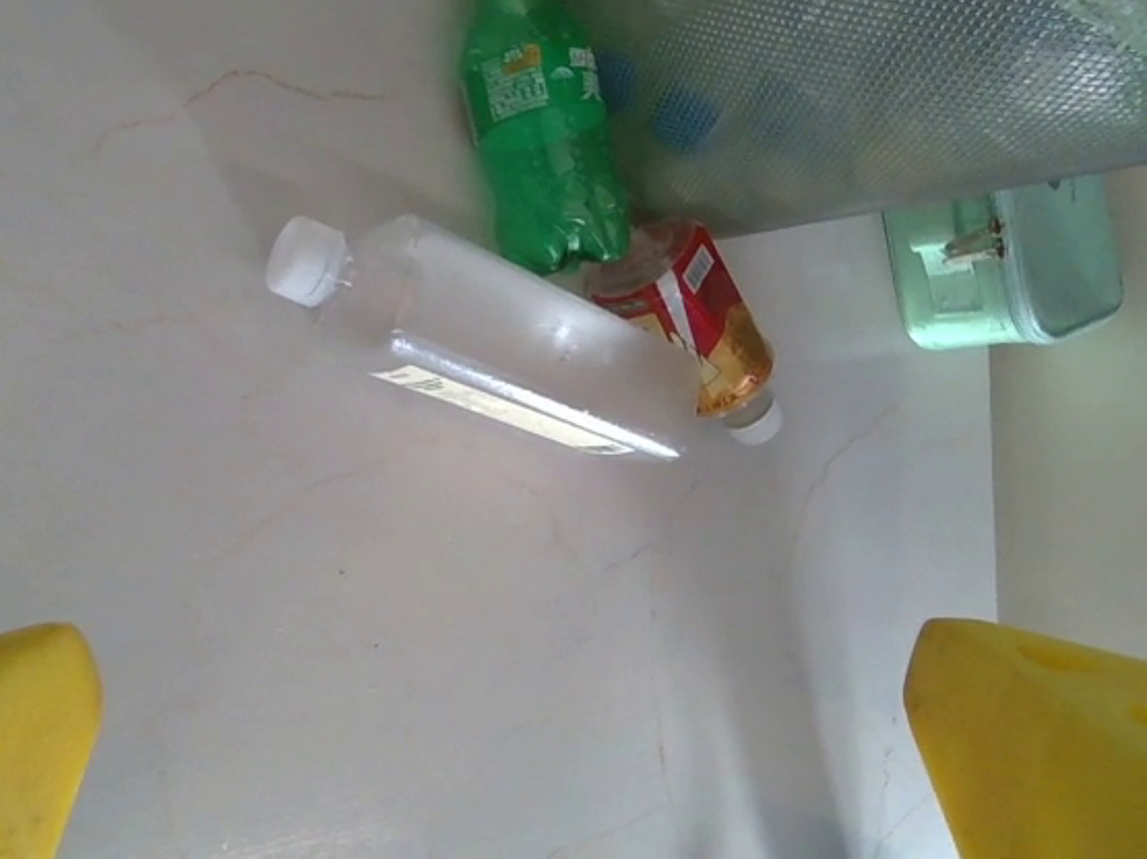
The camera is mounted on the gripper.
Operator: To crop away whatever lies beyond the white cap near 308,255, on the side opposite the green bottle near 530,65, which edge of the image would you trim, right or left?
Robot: left
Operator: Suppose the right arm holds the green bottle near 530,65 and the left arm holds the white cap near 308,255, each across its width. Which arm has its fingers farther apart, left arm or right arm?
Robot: right arm
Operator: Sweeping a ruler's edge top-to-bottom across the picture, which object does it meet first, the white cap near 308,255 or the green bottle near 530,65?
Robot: the green bottle
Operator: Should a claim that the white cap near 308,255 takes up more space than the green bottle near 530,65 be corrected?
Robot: yes
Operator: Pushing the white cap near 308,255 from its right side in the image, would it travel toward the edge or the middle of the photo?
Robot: the edge
